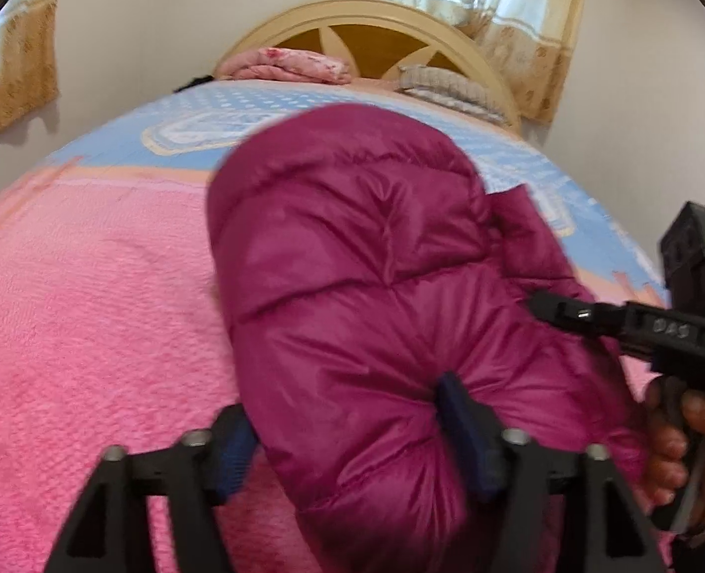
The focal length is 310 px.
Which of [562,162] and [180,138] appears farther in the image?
[562,162]

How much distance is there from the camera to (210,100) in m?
0.674

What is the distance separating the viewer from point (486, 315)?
13.6 cm

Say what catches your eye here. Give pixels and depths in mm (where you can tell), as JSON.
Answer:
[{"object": "magenta puffer jacket", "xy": [362, 282]}, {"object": "folded pink blanket", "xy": [303, 63], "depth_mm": 990}, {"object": "striped pillow", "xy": [446, 83], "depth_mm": 1201}, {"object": "wooden headboard", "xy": [372, 34]}]

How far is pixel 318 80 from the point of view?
1.036m

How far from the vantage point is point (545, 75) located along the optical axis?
120.0 cm

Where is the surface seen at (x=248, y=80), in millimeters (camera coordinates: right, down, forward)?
(-423, -842, 980)

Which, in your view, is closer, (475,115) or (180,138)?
(180,138)

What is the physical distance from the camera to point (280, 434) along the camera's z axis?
90 millimetres

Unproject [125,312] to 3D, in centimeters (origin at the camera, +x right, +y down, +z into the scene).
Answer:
(-17.2, 1.8, 18.3)

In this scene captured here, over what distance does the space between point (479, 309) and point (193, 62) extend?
2191 mm

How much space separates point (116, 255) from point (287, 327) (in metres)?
0.235

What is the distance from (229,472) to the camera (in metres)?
0.068

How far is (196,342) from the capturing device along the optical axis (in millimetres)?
183

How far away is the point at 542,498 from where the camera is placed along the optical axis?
4.6 cm

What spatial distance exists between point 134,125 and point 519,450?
0.822 metres

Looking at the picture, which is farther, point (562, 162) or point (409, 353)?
point (562, 162)

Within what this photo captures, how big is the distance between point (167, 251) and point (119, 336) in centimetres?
9.5
